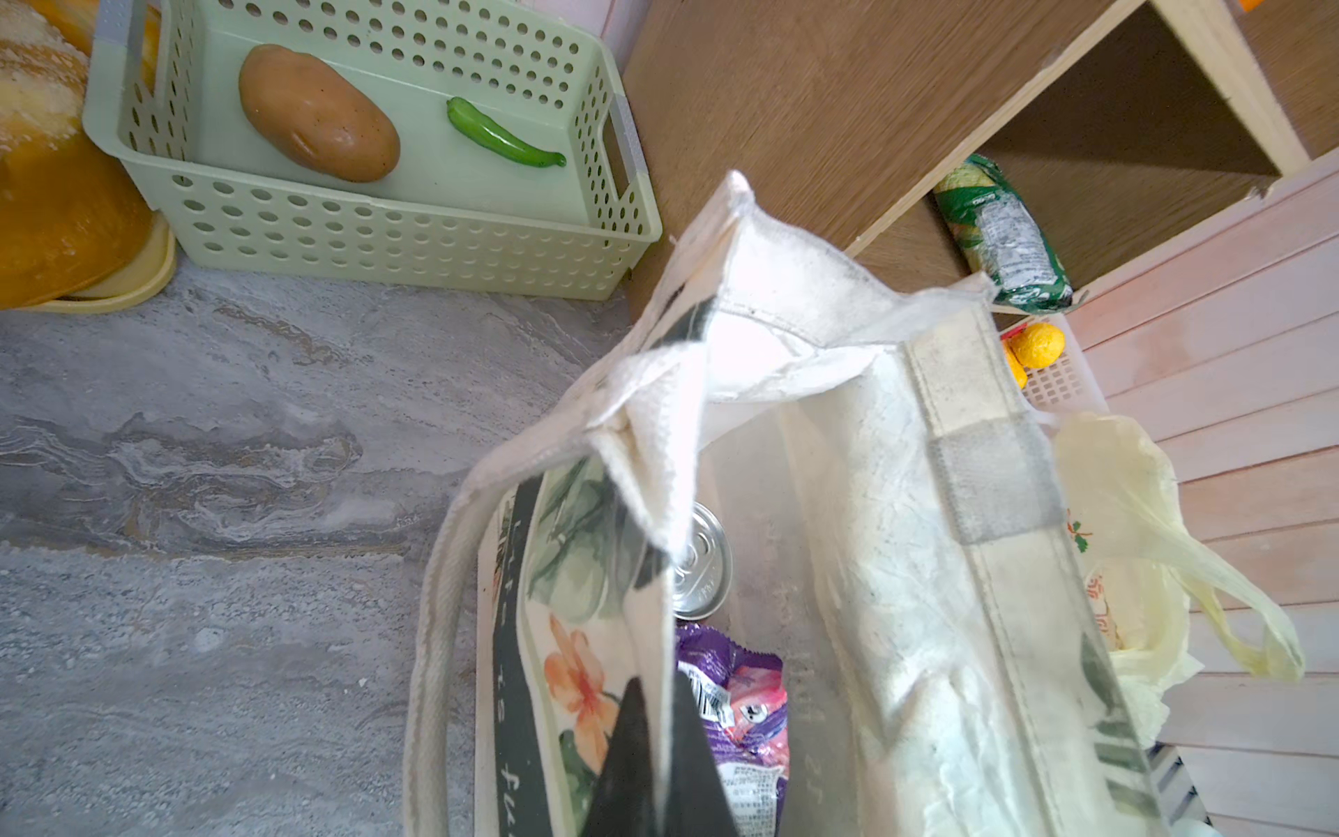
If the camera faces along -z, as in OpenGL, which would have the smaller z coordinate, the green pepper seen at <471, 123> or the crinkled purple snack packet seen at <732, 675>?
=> The green pepper.
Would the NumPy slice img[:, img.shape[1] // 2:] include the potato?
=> No.
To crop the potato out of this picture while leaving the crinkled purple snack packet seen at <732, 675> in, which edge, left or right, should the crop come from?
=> Left.
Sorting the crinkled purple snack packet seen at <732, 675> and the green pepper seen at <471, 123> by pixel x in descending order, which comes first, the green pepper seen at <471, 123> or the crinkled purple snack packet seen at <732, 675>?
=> The crinkled purple snack packet.
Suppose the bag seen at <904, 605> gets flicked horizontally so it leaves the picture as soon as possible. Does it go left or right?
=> Right.
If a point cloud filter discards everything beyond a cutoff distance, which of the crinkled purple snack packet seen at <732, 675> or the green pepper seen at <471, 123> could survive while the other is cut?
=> The crinkled purple snack packet.
